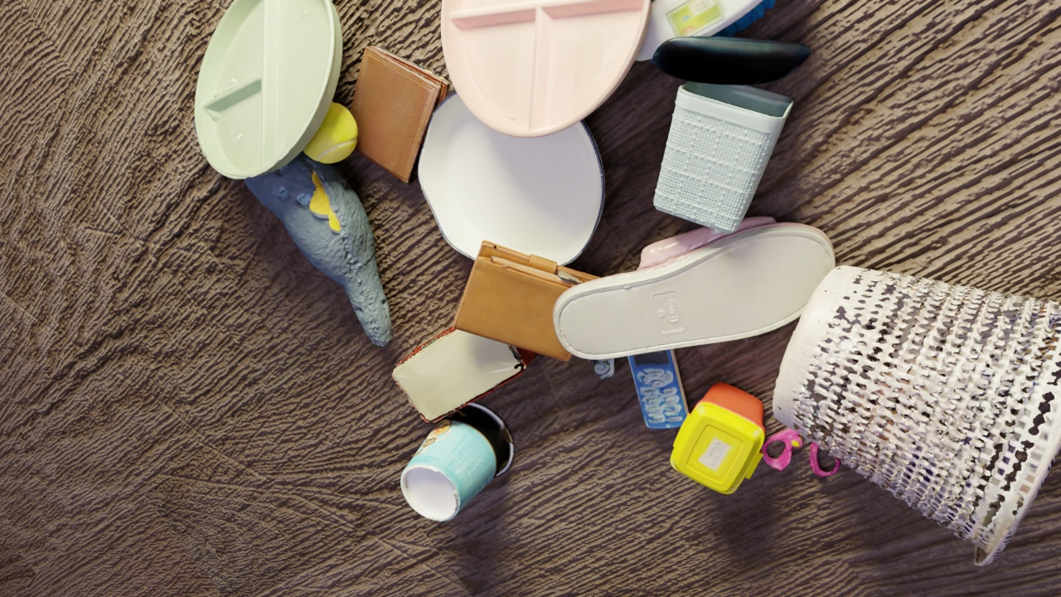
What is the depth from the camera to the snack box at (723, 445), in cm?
78.0
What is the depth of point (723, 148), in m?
0.632
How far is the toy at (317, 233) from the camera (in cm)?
88.1
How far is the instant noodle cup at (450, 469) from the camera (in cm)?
91.6
